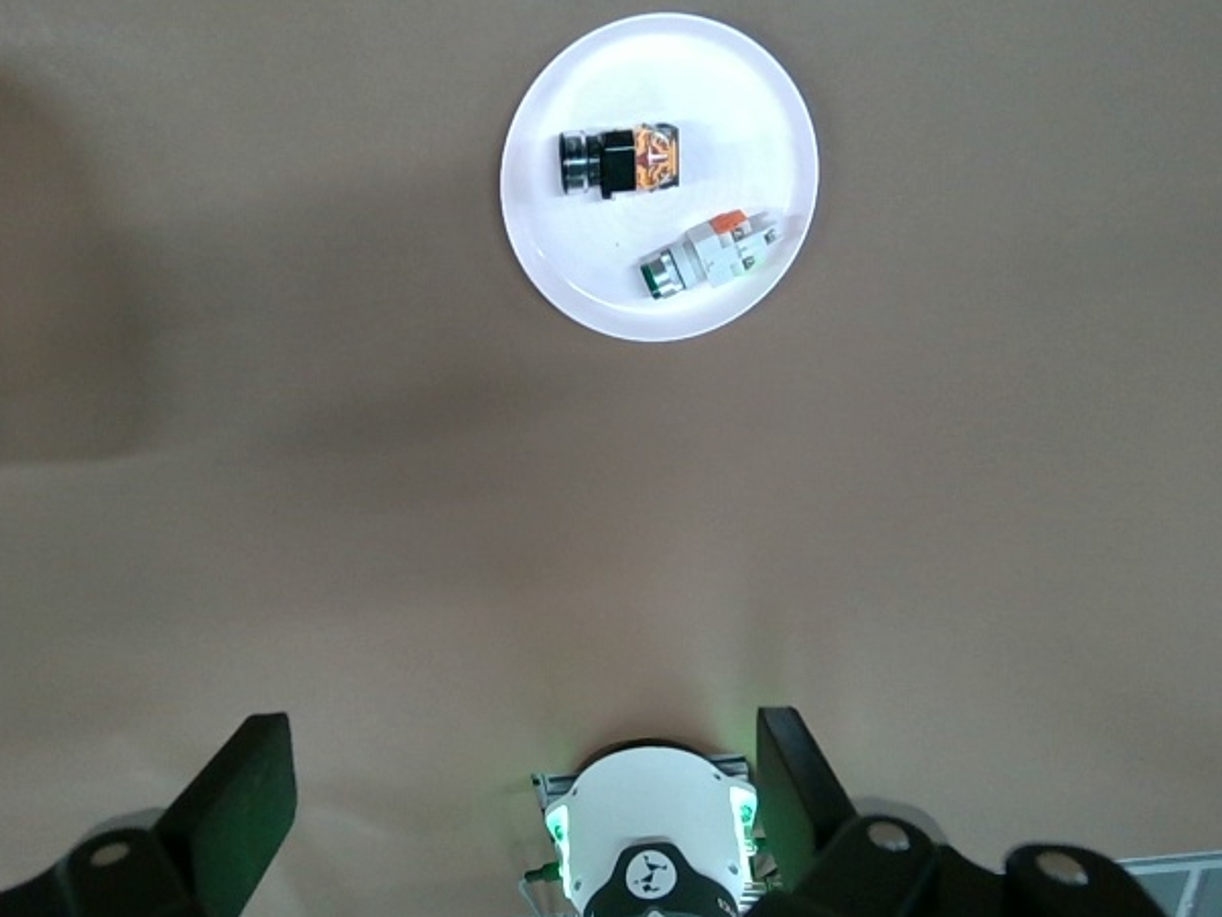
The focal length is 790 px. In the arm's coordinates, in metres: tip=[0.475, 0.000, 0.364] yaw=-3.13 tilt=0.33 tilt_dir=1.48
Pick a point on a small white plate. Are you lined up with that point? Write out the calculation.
Small white plate: at (572, 275)
Spot straight below the gripper: (570, 282)
Error right in the image ≈ 0.001 m
Error up in the image ≈ 0.005 m
Image right, in the arm's axes = (cos(yaw), sin(yaw)) = (cos(-3.13), sin(-3.13)) = (-1.000, -0.012)
Image up, in the arm's axes = (-sin(yaw), cos(yaw)) = (0.012, -1.000)
Move = error right · image right + error up · image up = 0.001 · (-1.000, -0.012) + 0.005 · (0.012, -1.000) = (-0.001, -0.005) m
Target = tip + move = (0.475, 0.000) + (-0.001, -0.005) = (0.474, -0.005) m
Length of the move = √((-0.001)² + (-0.005)²) = 0.005 m
Lined up (within 0.02 m)? 0.005 < 0.02, so yes
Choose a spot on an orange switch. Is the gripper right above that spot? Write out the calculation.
Orange switch: at (617, 161)
Spot straight below the gripper: (570, 282)
Error right in the image ≈ 0.028 m
Error up in the image ≈ 0.075 m
Image right, in the arm's axes = (cos(yaw), sin(yaw)) = (cos(-3.13), sin(-3.13)) = (-1.000, -0.012)
Image up, in the arm's axes = (-sin(yaw), cos(yaw)) = (0.012, -1.000)
Move = error right · image right + error up · image up = 0.028 · (-1.000, -0.012) + 0.075 · (0.012, -1.000) = (-0.027, -0.075) m
Target = tip + move = (0.475, 0.000) + (-0.027, -0.075) = (0.448, -0.075) m
Length of the move = √((-0.027)² + (-0.075)²) = 0.080 m
Lined up (within 0.02 m)? 0.080 ≥ 0.02, so no
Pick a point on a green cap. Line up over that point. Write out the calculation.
Green cap: at (704, 257)
Spot straight below the gripper: (570, 282)
Error right in the image ≈ 0.079 m
Error up in the image ≈ 0.022 m
Image right, in the arm's axes = (cos(yaw), sin(yaw)) = (cos(-3.13), sin(-3.13)) = (-1.000, -0.012)
Image up, in the arm's axes = (-sin(yaw), cos(yaw)) = (0.012, -1.000)
Move = error right · image right + error up · image up = 0.079 · (-1.000, -0.012) + 0.022 · (0.012, -1.000) = (-0.079, -0.023) m
Target = tip + move = (0.475, 0.000) + (-0.079, -0.023) = (0.396, -0.023) m
Length of the move = √((-0.079)² + (-0.023)²) = 0.082 m
Lined up to begin with (within 0.02 m)? 0.082 ≥ 0.02, so no
